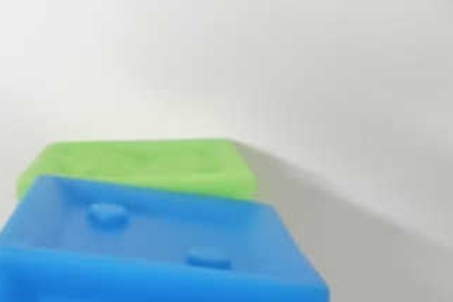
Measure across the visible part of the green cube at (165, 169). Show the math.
Actual span ≈ 5.4 cm
Edge pixels: (28, 169), (249, 169)
Apparent span = 249 - 28 = 221 px
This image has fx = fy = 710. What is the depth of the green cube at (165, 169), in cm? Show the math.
Distance from the camera = focal length · actual span / apparent span = 710 · 5.4 / 221 = 17.3 cm
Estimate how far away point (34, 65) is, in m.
0.194
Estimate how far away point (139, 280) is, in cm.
10.9
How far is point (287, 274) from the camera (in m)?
0.112
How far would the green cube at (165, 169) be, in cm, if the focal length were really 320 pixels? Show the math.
Distance from the camera = focal length · actual span / apparent span = 320 · 5.4 / 221 = 7.8 cm
